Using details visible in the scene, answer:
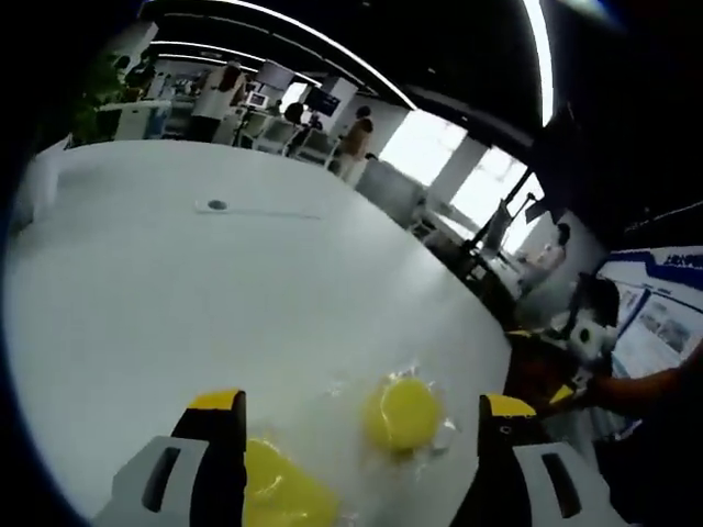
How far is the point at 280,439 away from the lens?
156 millimetres

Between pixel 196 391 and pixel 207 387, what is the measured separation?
0.46 inches

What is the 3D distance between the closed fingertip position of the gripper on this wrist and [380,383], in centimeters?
15.6

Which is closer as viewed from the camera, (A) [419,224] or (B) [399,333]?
(B) [399,333]

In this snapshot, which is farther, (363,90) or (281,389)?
(363,90)

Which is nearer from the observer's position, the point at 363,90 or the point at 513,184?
the point at 513,184

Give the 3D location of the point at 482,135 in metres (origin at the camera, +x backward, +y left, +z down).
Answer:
(-3.451, -2.367, -2.982)

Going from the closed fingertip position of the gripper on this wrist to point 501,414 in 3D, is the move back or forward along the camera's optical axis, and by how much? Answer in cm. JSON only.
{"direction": "back", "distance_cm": 4.9}

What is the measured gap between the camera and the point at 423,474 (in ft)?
0.608

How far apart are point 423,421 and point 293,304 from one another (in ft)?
0.670

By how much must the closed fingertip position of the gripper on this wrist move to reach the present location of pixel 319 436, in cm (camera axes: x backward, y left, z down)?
(-5.2, 3.7, 8.5)

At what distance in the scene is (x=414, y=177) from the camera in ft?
14.795

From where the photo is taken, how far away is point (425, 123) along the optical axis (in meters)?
4.143

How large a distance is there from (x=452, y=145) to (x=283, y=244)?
4974 millimetres

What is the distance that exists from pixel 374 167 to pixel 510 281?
1.041 m

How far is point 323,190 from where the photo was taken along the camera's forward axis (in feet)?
2.405

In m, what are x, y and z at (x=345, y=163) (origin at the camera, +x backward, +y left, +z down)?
(-3.048, 0.258, -1.789)

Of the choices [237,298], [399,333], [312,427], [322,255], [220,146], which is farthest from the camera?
[220,146]

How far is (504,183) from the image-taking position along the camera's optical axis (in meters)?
3.473

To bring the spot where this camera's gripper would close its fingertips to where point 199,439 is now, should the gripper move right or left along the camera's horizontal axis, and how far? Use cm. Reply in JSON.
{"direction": "left", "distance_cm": 5.8}

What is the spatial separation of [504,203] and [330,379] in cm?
89.1

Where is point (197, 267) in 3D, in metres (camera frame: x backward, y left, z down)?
(-0.234, 0.205, -0.023)

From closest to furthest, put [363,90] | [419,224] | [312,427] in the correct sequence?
[312,427], [419,224], [363,90]

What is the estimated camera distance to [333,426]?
191mm

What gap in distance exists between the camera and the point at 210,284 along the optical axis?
229 millimetres

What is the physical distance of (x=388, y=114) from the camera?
180.51 inches

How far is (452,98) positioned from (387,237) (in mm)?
4240
